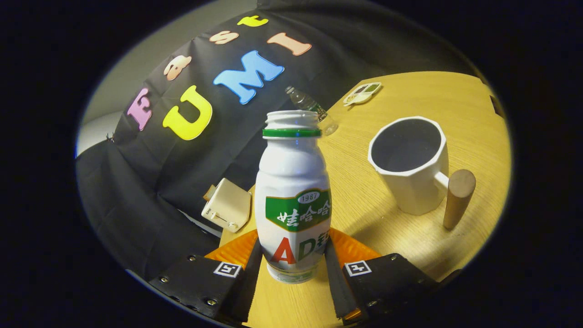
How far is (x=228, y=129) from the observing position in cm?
68.7

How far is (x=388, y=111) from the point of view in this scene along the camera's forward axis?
32.0 centimetres

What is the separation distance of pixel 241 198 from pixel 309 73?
2.661 ft

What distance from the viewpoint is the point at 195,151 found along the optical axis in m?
0.67

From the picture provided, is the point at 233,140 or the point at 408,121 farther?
the point at 233,140

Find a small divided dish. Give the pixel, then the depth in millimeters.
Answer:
(363, 93), 484 millimeters

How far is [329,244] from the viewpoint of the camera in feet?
0.36

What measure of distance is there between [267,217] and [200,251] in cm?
95.2

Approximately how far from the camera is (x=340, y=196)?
268 millimetres

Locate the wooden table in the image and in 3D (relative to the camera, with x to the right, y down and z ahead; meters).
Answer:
(410, 237), at (0.141, 0.096, 0.126)

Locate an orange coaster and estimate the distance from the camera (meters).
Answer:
[350,248], 0.095 meters

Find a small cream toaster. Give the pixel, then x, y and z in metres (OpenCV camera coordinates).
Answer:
[227,205], at (-0.222, 0.132, 0.432)

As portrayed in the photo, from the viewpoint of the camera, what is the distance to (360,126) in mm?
376

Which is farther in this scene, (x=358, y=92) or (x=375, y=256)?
(x=358, y=92)

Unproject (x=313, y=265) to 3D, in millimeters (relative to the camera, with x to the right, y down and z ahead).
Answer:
(15, 101, 110)

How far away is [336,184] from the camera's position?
297mm

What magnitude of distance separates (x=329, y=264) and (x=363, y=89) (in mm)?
681

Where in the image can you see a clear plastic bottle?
(313, 106)

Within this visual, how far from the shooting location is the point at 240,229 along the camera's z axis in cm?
46.0

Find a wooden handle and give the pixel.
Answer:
[457, 198]

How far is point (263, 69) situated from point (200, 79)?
1.204 ft

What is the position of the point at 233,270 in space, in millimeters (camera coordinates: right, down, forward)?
(-37, 67, 61)

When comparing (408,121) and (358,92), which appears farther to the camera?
(358,92)
